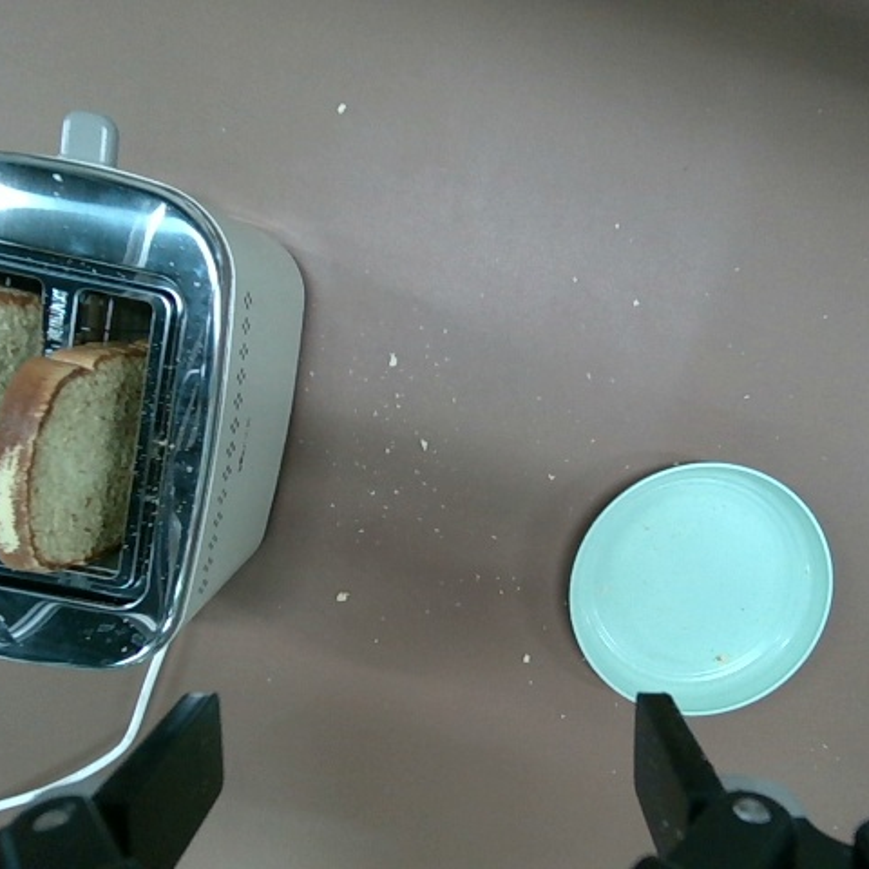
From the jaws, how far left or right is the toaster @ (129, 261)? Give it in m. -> 0.149 left
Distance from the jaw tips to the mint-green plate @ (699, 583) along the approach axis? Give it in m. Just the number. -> 0.370
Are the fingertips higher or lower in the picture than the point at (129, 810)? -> higher
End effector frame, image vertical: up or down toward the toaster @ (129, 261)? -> up
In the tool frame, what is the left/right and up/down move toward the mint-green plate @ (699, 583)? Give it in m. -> 0.183 right, then 0.080 down
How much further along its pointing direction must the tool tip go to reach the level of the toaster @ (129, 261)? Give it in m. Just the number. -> 0.169
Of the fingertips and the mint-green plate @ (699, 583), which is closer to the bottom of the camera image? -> the fingertips
